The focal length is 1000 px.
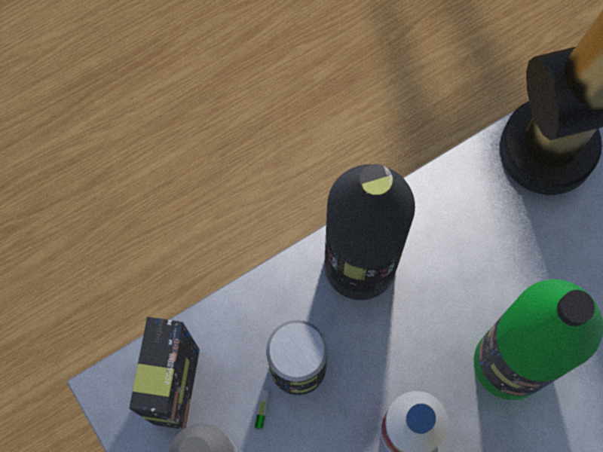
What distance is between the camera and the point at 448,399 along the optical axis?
1.170m

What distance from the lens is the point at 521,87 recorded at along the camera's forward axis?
201.6 cm

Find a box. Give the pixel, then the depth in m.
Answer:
(165, 374), 1.014 m

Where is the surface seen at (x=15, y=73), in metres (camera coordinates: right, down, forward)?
(-0.581, -0.310, 2.036)

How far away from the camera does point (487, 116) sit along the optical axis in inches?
78.68

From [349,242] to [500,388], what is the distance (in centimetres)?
27.9

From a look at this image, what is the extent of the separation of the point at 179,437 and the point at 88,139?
108.8cm

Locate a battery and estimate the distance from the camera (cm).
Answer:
[262, 409], 115.9 cm

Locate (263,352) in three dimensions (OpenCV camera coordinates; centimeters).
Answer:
(-4.5, 15.0, 118.9)

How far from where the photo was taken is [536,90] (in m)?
1.090

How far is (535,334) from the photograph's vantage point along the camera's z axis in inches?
36.69

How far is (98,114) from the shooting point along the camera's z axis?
2.007m

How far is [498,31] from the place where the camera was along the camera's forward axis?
2053mm

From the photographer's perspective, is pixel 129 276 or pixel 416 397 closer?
pixel 416 397

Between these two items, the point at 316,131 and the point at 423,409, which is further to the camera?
the point at 316,131

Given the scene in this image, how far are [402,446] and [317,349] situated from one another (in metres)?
0.136

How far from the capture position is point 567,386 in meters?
1.173

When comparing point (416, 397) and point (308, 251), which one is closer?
point (416, 397)

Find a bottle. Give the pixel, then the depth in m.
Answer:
[414, 423], 1.026 m

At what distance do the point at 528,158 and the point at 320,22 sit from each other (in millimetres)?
939
